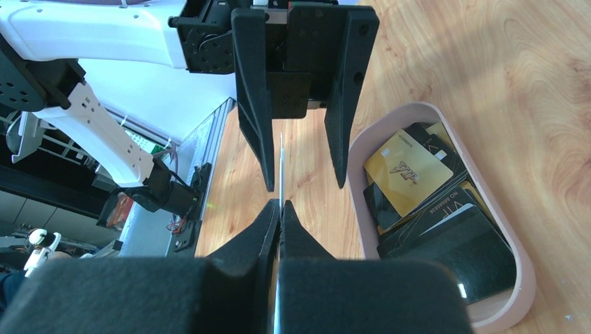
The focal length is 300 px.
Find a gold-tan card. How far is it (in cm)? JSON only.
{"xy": [409, 173], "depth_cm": 26.6}
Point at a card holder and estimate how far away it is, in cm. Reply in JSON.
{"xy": [516, 299], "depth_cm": 16.0}
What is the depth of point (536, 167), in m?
0.22
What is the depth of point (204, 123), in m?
0.86
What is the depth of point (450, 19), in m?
0.34
